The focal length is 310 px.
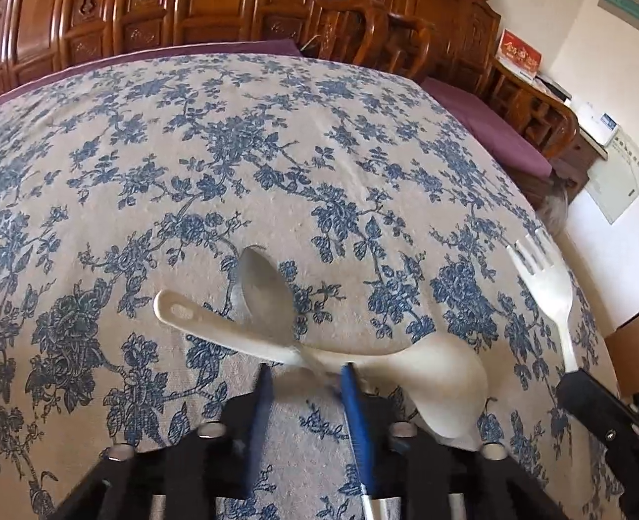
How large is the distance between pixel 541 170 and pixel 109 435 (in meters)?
1.12

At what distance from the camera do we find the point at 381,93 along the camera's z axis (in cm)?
37.9

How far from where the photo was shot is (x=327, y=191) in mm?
210

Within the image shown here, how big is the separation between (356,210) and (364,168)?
0.06 m

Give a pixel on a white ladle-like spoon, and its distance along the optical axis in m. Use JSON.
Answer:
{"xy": [442, 371], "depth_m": 0.125}

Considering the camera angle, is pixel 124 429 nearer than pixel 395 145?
Yes

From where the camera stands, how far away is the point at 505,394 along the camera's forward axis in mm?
144

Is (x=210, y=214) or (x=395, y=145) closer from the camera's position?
(x=210, y=214)

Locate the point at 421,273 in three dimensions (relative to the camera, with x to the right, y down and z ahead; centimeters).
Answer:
(6.4, 0.8, 18.3)

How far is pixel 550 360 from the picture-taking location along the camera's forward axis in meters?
0.17

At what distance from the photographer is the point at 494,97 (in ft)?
3.38

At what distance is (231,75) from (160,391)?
0.36 m

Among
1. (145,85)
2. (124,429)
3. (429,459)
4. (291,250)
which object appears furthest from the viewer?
(145,85)

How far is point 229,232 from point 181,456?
0.13 meters

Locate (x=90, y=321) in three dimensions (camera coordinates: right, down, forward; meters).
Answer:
(-0.112, 0.027, 0.116)

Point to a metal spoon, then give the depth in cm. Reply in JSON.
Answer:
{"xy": [264, 291], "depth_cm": 14.8}

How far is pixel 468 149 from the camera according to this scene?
342mm

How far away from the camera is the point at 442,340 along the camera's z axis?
13.4 cm

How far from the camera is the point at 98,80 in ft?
0.94
